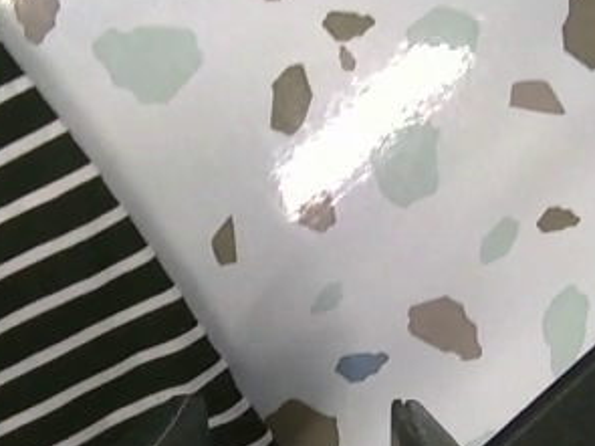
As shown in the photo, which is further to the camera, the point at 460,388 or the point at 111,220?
the point at 460,388

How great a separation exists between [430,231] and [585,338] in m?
0.05

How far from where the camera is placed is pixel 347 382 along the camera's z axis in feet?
0.58

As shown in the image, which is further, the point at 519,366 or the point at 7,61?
the point at 519,366

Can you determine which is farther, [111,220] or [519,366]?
[519,366]

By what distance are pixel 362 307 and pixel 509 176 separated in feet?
0.14

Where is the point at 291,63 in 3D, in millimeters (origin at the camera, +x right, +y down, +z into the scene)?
(-1, -32, 163)

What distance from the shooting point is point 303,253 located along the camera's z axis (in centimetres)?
17.0

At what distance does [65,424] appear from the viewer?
0.17 meters

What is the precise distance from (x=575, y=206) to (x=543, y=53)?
0.117 feet

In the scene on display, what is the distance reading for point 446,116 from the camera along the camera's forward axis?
170 mm

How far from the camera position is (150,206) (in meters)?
0.16

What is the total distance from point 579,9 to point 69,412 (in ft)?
0.46

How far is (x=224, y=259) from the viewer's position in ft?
0.55

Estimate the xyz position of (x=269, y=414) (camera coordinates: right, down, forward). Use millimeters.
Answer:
(-6, 43, 175)

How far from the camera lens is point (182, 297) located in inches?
6.53

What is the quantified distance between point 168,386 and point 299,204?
48 millimetres

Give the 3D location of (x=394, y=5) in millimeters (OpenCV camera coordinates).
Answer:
(20, -44, 164)

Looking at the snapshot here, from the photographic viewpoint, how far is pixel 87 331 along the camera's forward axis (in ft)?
0.54

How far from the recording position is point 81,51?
0.15 m
